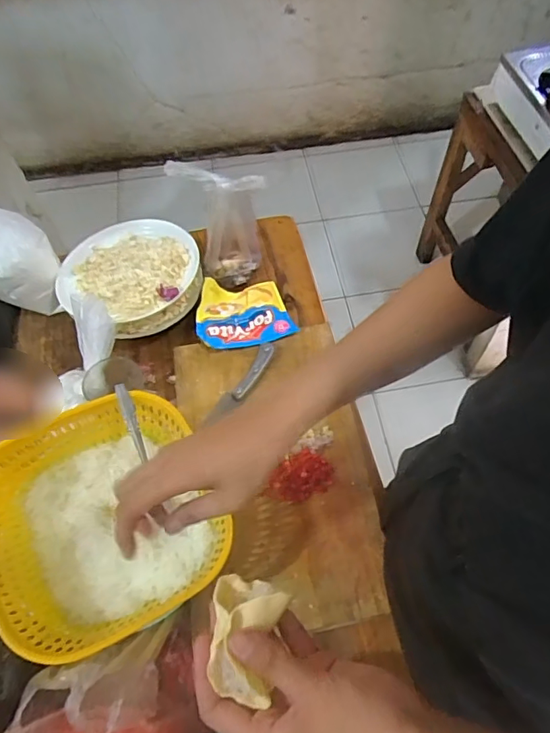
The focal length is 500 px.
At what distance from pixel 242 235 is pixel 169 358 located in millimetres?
227

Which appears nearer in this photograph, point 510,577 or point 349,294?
point 510,577

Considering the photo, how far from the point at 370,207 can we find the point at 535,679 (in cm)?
182.1

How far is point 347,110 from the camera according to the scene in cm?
196.1

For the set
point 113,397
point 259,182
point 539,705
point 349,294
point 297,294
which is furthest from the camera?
point 349,294

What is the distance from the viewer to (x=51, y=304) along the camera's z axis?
794mm

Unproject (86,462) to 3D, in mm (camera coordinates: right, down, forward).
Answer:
(-209, 109, 568)

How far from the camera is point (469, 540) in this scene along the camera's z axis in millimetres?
323

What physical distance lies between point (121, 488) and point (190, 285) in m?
0.434

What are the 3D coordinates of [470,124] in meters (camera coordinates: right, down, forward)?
(0.495, -0.603, 1.267)

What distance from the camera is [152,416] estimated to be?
0.566 metres

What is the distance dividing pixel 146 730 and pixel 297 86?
6.409ft

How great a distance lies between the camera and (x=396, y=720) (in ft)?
0.877

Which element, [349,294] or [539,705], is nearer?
[539,705]

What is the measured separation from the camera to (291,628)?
12.79 inches

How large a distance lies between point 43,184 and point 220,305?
148.0 cm

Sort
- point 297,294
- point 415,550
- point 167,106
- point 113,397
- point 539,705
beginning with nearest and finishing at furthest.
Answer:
point 539,705 < point 415,550 < point 113,397 < point 297,294 < point 167,106

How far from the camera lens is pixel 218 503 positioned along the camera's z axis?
368 mm

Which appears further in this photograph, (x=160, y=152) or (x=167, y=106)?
(x=160, y=152)

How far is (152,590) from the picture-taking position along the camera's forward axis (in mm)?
500

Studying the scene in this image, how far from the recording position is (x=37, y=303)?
2.574 ft

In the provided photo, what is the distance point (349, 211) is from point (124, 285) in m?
1.334

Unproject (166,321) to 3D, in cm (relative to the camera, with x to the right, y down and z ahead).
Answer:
(-15.5, -6.3, 74.5)
